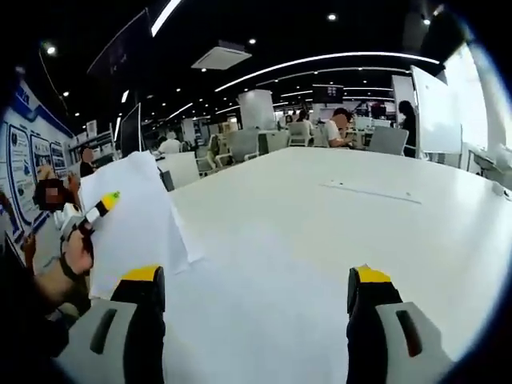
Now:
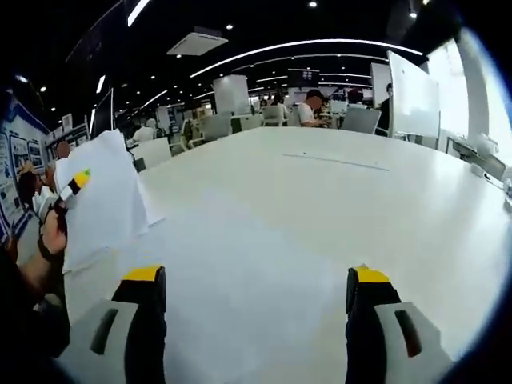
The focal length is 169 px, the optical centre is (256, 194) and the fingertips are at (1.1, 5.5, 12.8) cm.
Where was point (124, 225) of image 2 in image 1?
[159, 255]
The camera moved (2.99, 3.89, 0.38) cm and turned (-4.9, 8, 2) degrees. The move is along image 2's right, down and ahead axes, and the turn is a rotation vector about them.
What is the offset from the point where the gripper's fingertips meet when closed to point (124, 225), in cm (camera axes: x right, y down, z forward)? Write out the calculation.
In image 1: (159, 255)
Lens distortion: too large to triangulate
Depth by eye ≈ 21.5 cm
Right of the camera ≈ -22.0 cm
Down from the camera ≈ 5.1 cm
From the fingertips = (right, down, depth) - fingertips = (-22.0, 5.1, 21.5) - (1.1, 5.5, 12.8) = (-23.1, -0.4, 8.7) cm
Would the fingertips close on that exact spot? no
